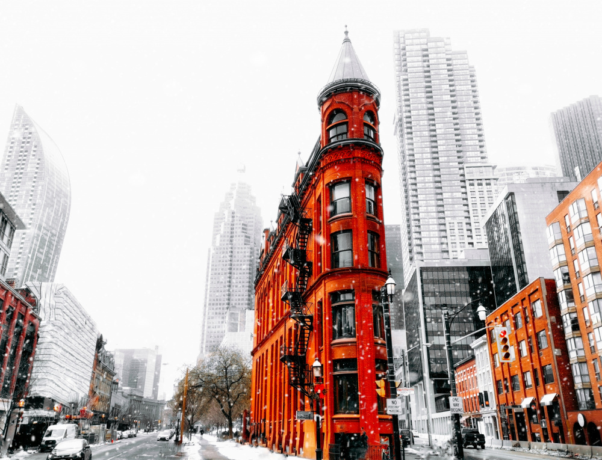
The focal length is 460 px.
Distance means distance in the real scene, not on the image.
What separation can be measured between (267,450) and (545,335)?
114 ft

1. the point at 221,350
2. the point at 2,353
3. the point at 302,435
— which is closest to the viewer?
the point at 302,435

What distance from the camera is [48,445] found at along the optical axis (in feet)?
128

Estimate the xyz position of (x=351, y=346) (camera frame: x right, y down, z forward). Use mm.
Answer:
(2959, 6874, 27031)

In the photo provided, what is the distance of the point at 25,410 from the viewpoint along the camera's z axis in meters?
61.0

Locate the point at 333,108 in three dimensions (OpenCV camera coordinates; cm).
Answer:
(230, -870, 3284)

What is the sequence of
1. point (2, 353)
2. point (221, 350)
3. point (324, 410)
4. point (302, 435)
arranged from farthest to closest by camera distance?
point (221, 350) > point (2, 353) > point (302, 435) > point (324, 410)

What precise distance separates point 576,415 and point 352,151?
39.2m

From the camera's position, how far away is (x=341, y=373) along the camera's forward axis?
26.8 m

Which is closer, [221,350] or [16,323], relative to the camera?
[16,323]

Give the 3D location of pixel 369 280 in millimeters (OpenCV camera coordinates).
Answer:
(4245, 3114, 28281)

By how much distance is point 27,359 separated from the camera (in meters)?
60.9

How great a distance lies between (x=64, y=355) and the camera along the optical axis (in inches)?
3105

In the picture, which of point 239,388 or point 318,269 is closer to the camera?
point 318,269

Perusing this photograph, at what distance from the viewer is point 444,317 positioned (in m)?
21.2

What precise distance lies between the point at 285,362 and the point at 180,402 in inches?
1999

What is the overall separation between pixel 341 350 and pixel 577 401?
1492 inches

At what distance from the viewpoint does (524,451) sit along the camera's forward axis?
48531 millimetres

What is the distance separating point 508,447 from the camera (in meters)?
57.7

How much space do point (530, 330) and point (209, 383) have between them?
142ft

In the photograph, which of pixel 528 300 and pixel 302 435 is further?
pixel 528 300

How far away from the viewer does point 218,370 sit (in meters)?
67.7

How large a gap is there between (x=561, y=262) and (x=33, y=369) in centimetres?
7258
